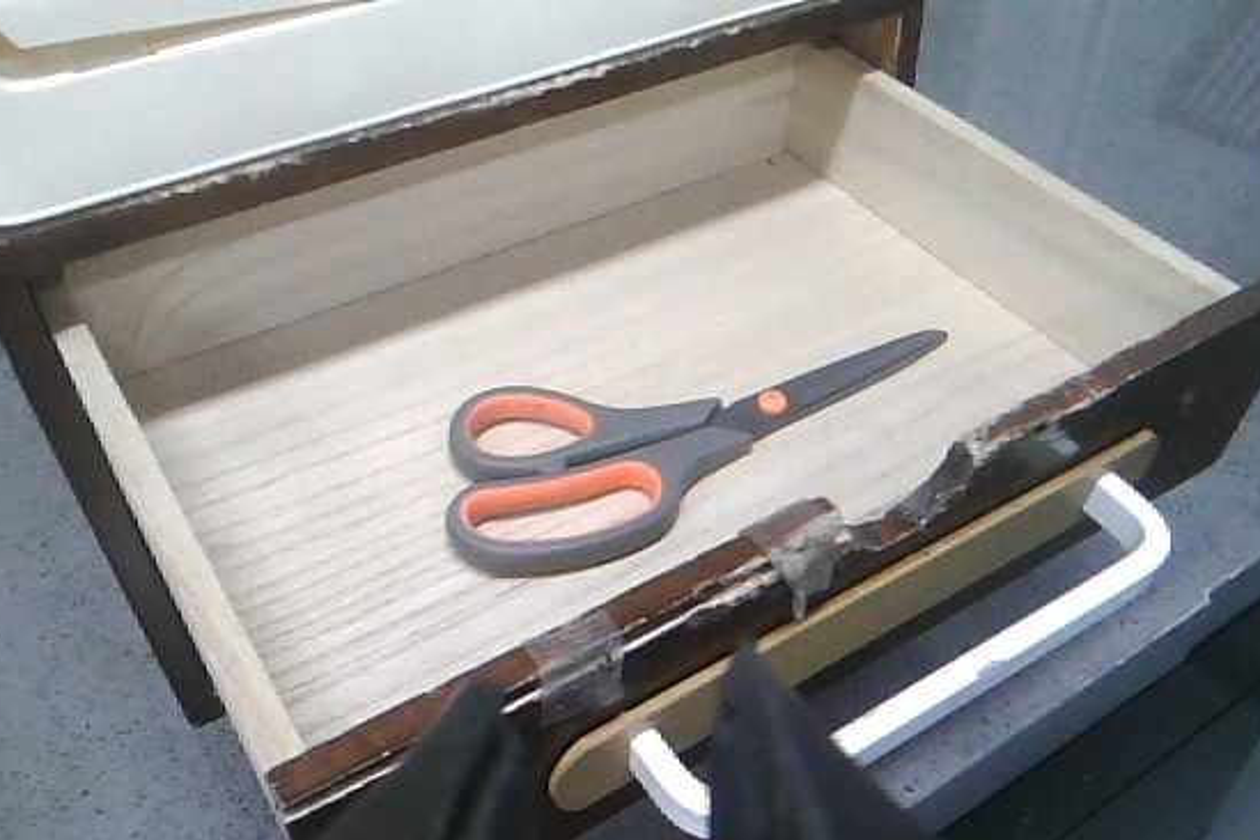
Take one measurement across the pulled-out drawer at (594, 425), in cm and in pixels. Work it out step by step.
Physical size ≈ 31.9 cm
Opposite edges: (155, 558), (1178, 251)
Size in pixels = √((1178 - 155)² + (558 - 251)²) = 1068 px
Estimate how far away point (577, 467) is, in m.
0.360
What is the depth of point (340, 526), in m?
0.353
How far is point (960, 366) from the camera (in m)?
0.403
